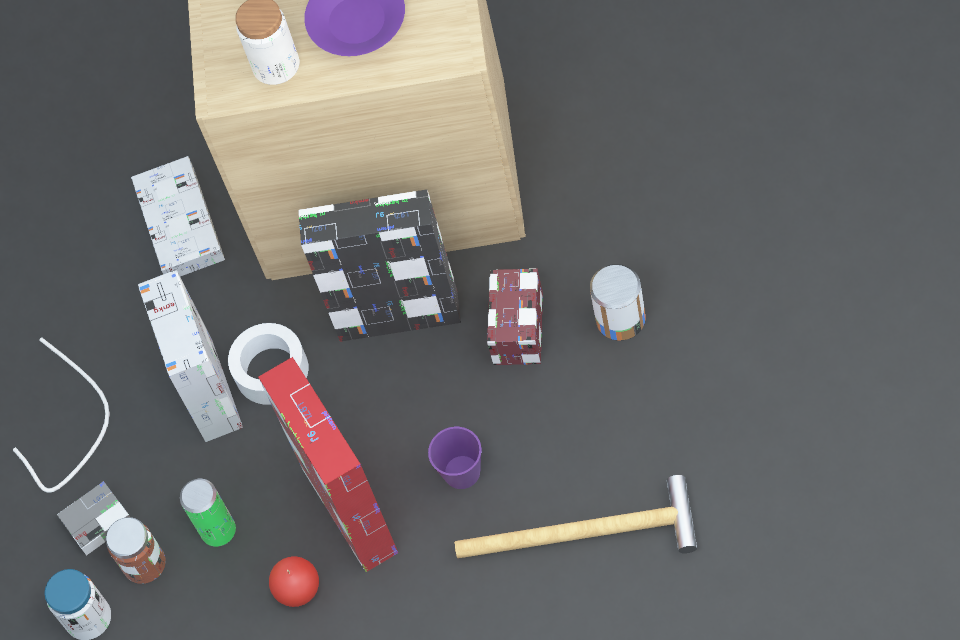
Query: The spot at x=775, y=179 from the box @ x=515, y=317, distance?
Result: They're about 0.5 metres apart.
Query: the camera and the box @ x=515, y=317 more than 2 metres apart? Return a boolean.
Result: true
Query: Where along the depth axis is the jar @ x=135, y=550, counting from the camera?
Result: Depth: 3.4 metres.
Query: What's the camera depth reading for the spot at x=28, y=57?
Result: It's 4.0 metres away.
